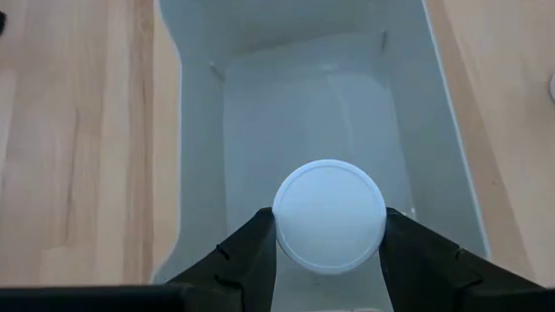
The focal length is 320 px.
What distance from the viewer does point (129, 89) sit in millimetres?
275

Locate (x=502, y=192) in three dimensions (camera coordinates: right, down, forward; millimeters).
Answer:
(135, 22, 183)

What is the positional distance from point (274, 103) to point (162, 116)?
91mm

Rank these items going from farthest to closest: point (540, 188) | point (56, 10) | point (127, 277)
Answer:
1. point (56, 10)
2. point (127, 277)
3. point (540, 188)

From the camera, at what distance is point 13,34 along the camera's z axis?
33.1 centimetres

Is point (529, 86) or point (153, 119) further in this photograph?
point (153, 119)

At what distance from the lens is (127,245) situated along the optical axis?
0.760 feet

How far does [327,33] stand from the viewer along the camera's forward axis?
0.792 ft

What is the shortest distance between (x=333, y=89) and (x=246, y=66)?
7.2 cm

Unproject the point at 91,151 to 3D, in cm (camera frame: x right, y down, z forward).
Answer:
(-14.9, -0.4, 26.5)

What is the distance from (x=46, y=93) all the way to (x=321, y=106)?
0.248 metres

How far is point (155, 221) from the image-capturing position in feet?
0.762

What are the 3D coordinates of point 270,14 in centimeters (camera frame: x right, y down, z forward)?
(-0.4, -9.6, 22.0)

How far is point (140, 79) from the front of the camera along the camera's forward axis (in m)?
0.275

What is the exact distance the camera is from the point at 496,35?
0.212 metres

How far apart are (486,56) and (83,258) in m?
0.317

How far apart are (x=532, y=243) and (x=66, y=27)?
41.2 centimetres

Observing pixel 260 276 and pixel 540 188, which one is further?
pixel 540 188

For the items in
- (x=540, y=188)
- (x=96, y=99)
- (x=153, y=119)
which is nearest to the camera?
(x=540, y=188)

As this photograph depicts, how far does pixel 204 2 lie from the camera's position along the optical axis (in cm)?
20.1

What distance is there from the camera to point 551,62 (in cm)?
19.8

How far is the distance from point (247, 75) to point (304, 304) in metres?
0.168

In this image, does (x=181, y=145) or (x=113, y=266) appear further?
(x=113, y=266)
